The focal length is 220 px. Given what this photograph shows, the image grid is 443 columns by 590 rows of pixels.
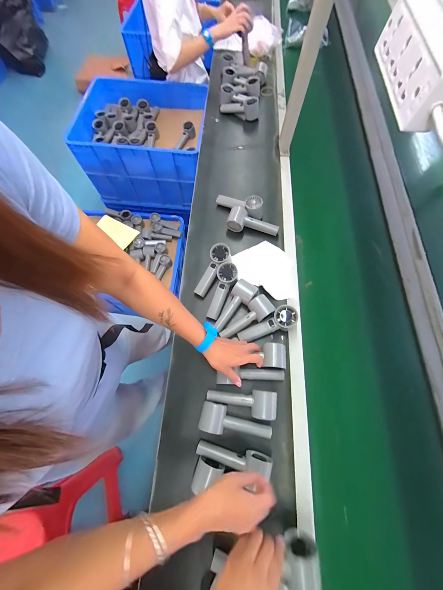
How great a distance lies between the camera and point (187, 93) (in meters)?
1.145

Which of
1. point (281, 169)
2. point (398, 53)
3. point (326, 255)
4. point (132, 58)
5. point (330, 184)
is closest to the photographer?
point (398, 53)

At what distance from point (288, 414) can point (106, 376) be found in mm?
418

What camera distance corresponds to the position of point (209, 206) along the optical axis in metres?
0.763

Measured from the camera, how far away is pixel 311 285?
42.18 inches

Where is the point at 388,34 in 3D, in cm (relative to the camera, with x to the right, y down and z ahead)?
(20.5, -32.1, 27.5)

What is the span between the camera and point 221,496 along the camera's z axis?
1.098 feet

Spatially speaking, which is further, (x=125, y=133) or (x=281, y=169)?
(x=125, y=133)

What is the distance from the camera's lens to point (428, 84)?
0.212 metres

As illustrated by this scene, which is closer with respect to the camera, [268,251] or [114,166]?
[268,251]

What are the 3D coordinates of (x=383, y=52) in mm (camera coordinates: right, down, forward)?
(198, -298, 274)

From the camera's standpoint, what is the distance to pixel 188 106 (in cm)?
117.4

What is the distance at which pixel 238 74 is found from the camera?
952mm

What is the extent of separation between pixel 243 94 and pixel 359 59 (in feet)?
1.974

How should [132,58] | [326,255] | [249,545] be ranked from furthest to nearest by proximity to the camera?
1. [132,58]
2. [326,255]
3. [249,545]

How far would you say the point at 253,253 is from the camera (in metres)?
0.699

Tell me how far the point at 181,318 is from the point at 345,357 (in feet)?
2.367

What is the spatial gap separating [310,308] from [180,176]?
87.7 centimetres

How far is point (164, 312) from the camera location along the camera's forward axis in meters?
0.399

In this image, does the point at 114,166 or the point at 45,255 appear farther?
the point at 114,166

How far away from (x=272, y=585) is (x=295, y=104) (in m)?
1.322

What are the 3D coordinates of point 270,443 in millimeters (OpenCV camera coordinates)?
(114, 346, 520)

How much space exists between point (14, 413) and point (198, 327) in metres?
0.304
